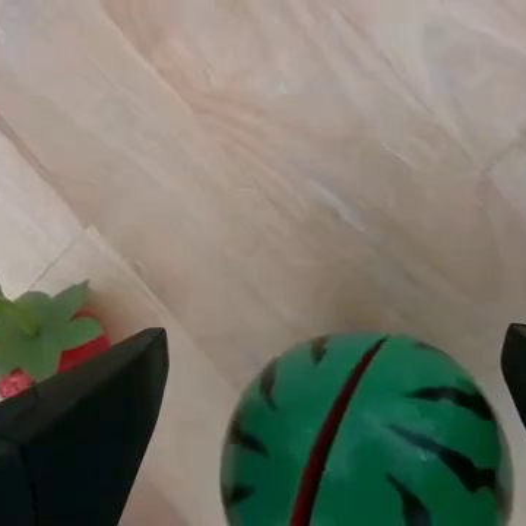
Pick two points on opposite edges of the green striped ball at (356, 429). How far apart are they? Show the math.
Actual size ≈ 5.9 cm
Edges: (228, 429), (500, 429)
Size in the image = 500 − 228 = 272 px
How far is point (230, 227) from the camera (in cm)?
13.7
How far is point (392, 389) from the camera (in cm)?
9.6
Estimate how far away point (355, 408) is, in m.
0.094
